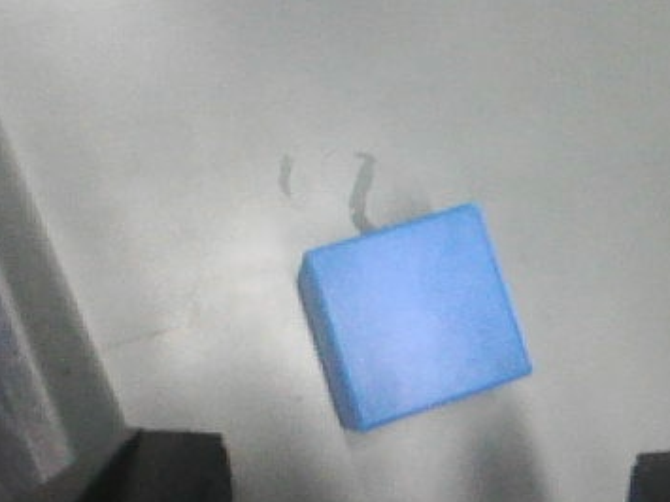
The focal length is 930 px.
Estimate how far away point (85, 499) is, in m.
0.10
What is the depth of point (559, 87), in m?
0.22
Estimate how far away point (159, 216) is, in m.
0.21
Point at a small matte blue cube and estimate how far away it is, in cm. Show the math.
Position in the image: (406, 301)
Edges: (382, 230), (439, 402)
Apparent size = √((439 - 382)² + (402 - 230)²) = 181 px
Actual size ≈ 3.4 cm
Distance = focal length · actual size / apparent size = 930 · 3.4 / 181 = 17.5 cm
